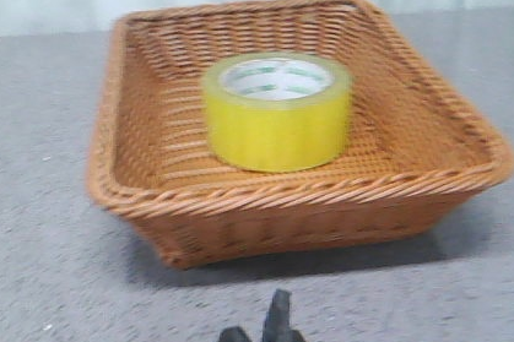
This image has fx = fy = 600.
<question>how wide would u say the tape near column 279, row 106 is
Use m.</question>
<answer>0.102 m</answer>
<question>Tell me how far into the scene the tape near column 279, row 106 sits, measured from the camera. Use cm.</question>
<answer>40.1 cm</answer>
